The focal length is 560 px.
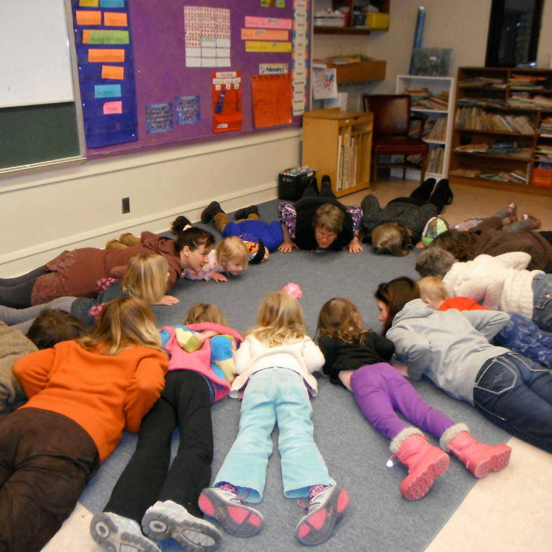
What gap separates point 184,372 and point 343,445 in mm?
618

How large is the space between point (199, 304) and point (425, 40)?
4495 millimetres

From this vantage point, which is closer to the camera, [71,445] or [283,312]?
[71,445]

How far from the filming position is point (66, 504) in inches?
61.6

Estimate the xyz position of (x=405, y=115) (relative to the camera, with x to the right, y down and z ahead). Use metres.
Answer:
(1.27, -1.58, 5.50)

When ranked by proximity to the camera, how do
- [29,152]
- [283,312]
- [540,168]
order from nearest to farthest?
1. [283,312]
2. [29,152]
3. [540,168]

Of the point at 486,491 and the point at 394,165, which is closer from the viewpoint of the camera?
the point at 486,491

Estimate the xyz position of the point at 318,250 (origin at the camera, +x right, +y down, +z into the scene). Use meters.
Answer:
(0.28, -0.17, 3.78)

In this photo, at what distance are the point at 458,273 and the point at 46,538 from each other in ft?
6.82

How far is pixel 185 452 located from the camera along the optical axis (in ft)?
5.72

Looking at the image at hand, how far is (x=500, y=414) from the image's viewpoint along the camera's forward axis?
198 centimetres

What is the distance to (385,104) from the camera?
5.47m

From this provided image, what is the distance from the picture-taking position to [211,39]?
413cm

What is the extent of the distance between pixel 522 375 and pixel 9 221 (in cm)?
279

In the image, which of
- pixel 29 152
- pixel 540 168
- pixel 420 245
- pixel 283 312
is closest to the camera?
pixel 283 312

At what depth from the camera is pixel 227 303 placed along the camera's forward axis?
3.02 m

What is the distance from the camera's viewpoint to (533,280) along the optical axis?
104 inches

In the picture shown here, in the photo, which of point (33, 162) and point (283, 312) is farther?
point (33, 162)

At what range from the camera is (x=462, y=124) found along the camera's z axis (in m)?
5.53

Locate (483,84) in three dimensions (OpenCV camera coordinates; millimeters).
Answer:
(1950, -1802, 5273)

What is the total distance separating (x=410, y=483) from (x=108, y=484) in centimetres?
93

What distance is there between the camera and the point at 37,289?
2791 millimetres

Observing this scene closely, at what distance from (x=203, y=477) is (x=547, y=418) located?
114 cm
